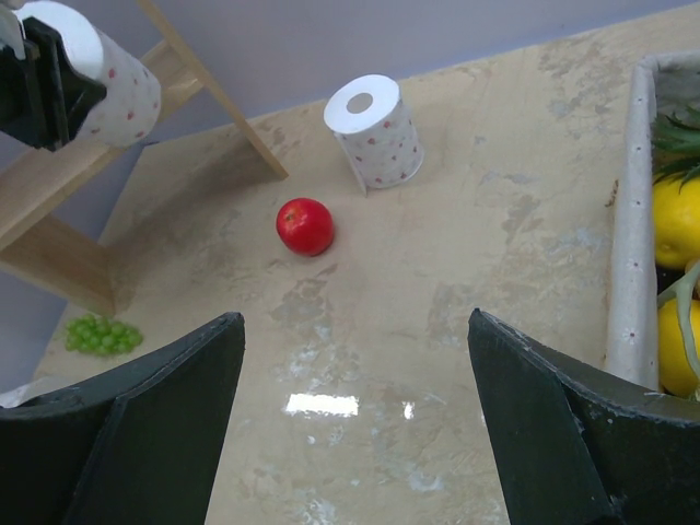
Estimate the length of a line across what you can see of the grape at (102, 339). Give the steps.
Real span ≈ 6.1 cm
Edge pixels: (99, 355), (106, 318)
Apparent span = √((106 - 99)² + (355 - 318)²) = 38 px
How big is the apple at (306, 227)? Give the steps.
Real span ≈ 8.3 cm
Edge pixels: (284, 204), (327, 248)
Apparent span = √((327 - 284)² + (248 - 204)²) = 62 px
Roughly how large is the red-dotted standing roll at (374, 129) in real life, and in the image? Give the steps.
Real span ≈ 15.3 cm
Edge pixels: (350, 82), (401, 183)
Apparent span = √((401 - 350)² + (183 - 82)²) = 113 px
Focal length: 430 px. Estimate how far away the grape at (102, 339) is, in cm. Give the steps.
Depth = focal length × real span / apparent span = 430 × 6.1 / 38 = 69.0 cm
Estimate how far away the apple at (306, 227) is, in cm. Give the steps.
Depth = focal length × real span / apparent span = 430 × 8.3 / 62 = 57.6 cm
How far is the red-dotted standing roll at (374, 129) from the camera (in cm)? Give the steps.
Depth = focal length × real span / apparent span = 430 × 15.3 / 113 = 58.2 cm
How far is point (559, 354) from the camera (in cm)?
10.3
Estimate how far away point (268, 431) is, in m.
0.52
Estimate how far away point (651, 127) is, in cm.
31.4
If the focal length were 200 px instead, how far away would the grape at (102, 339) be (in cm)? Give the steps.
Depth = focal length × real span / apparent span = 200 × 6.1 / 38 = 32.1 cm
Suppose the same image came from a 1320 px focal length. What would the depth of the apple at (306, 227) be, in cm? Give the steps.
Depth = focal length × real span / apparent span = 1320 × 8.3 / 62 = 176.7 cm
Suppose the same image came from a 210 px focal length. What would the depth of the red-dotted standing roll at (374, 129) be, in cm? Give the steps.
Depth = focal length × real span / apparent span = 210 × 15.3 / 113 = 28.4 cm
